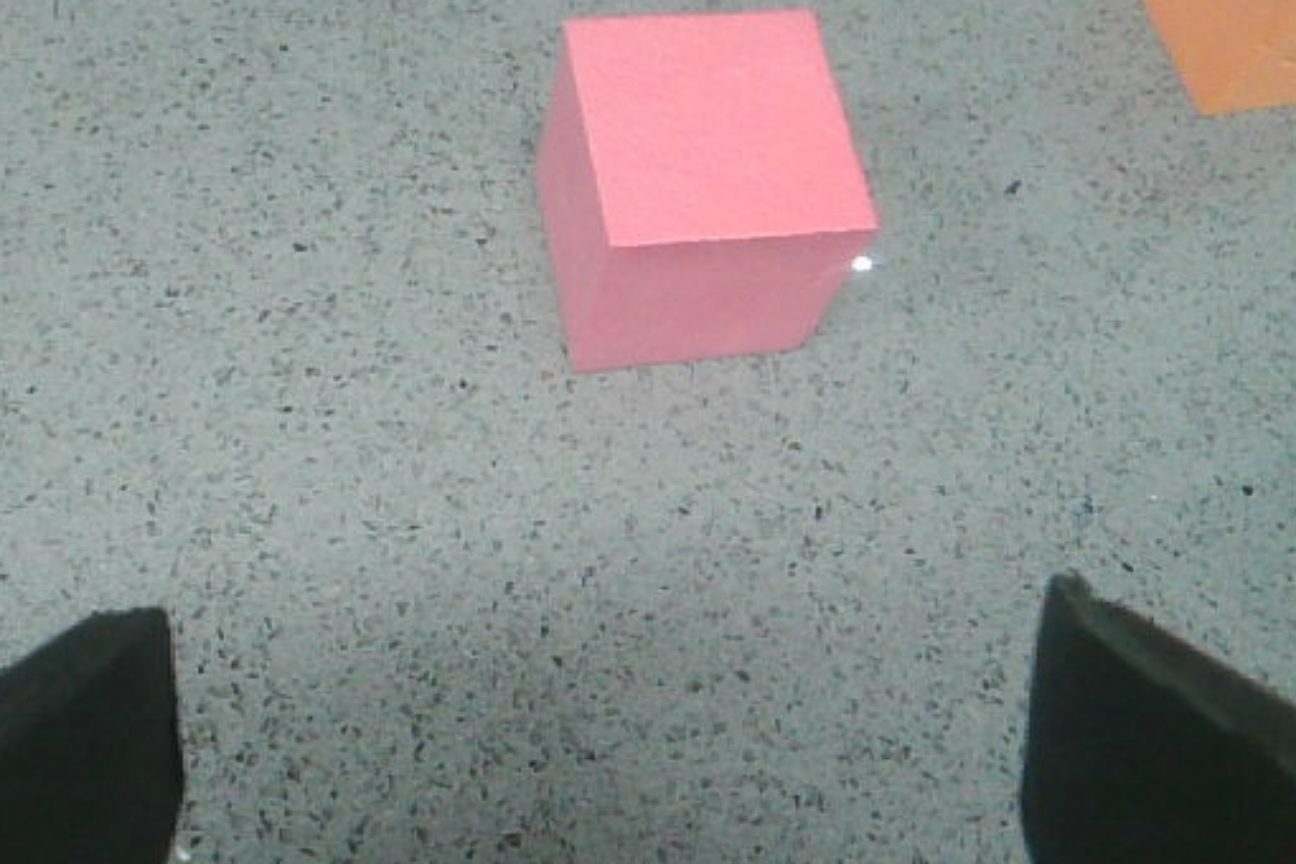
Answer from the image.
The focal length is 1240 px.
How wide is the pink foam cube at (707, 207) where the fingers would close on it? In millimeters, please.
76mm

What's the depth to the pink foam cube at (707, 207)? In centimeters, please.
26.0cm

